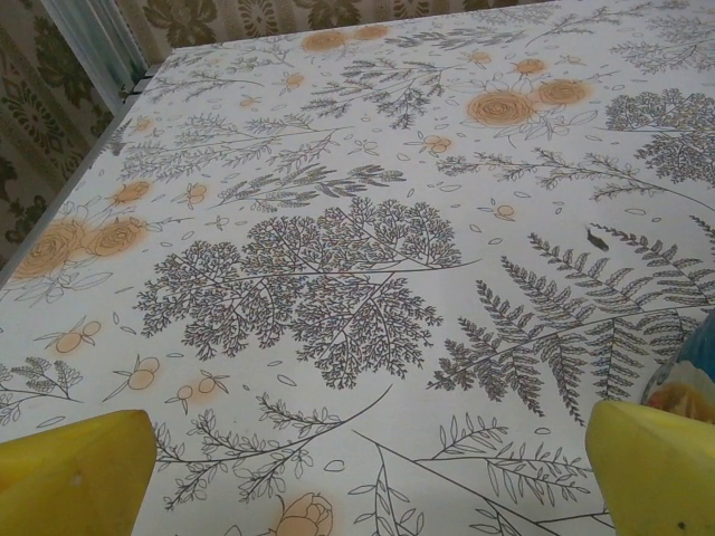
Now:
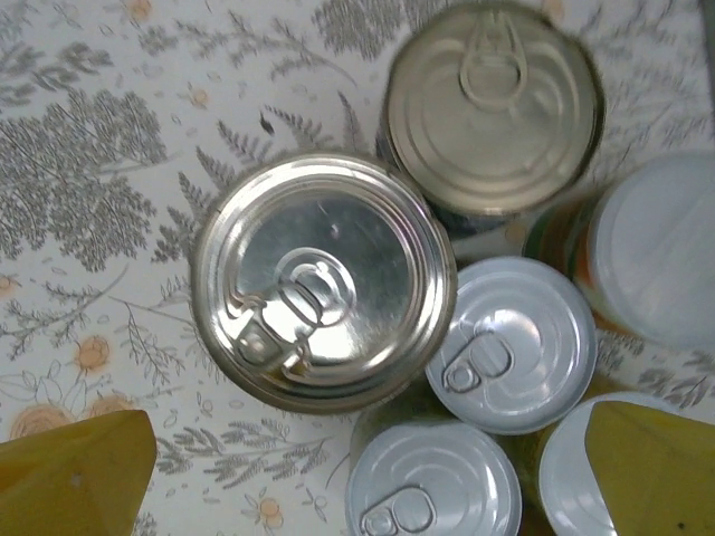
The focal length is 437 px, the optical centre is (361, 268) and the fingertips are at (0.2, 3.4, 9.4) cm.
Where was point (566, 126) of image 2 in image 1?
out of view
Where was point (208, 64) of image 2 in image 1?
[514, 185]
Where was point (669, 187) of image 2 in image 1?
out of view
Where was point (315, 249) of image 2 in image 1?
out of view
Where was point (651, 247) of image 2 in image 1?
out of view
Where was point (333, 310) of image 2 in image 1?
out of view
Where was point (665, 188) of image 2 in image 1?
out of view
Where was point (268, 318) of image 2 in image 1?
out of view
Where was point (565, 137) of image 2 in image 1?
out of view
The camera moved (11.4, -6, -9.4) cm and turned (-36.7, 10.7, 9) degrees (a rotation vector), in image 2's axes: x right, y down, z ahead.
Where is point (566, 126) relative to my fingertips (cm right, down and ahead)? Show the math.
In image 1: out of view, so can't triangulate
Depth ~ 14.4 cm
Right of the camera = (x - centre x) * depth / focal length = (566 - 361) * 14.4 / 437 = 6.8 cm
Down from the camera = (y - centre y) * depth / focal length = (126 - 268) * 14.4 / 437 = -4.7 cm
Offset = (right, down, depth) - fingertips = (6.8, -4.7, 14.4) - (0.2, 3.4, 9.4) = (6.6, -8.1, 5.0) cm
Between the fingers? no
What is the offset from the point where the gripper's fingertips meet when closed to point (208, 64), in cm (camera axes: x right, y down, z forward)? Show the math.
In image 1: (514, 185)
Lens distortion: small
With the camera's turn undone = (514, 185) rotated by (36.7, -10.7, -9) degrees = (424, -220)
Disparity in y = -220 - 64 = -284 px
Pixels from centre = -220 - 268 = -488 px
Depth = (focal length * move down - pixels from centre * move ahead) / disparity = (437 * (-6) - (-488) * (-9.4)) / (-284) = (-2622 - 4587.2) / (-284) = -7209.2 / (-284) = 25.4 cm
Right of the camera ~ -9.0 cm
Down from the camera ~ -12.0 cm
Offset = (right, down, depth) - fingertips = (-9.0, -12.0, 25.4) - (0.2, 3.4, 9.4) = (-9.2, -15.4, 16.0) cm
Between the fingers? no
